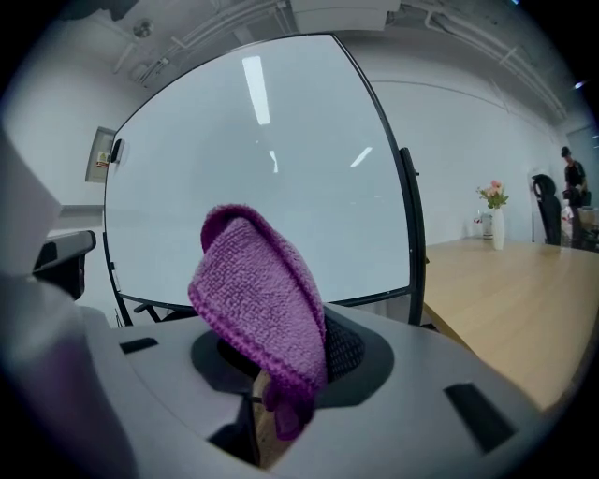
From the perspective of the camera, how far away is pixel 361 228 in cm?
27.0

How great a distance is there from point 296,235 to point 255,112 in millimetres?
316

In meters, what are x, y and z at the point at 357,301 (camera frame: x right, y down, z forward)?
(0.133, 0.147, 0.279)

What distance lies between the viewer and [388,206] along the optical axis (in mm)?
261

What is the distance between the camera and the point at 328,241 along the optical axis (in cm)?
27.9

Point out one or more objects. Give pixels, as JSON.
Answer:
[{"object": "folded purple cloth", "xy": [257, 300]}]

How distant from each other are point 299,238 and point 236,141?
27.0 cm

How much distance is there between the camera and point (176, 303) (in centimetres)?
32.6

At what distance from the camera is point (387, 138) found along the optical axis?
0.819 feet

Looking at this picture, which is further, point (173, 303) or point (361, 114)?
point (173, 303)

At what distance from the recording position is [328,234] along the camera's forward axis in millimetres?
278

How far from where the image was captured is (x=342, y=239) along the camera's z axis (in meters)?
0.276

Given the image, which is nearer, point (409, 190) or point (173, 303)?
point (409, 190)

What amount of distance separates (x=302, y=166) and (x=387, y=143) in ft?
0.666

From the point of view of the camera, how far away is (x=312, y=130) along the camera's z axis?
26.6cm

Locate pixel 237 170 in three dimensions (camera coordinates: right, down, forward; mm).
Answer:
(-132, -143, 286)

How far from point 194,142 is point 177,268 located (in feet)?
1.140
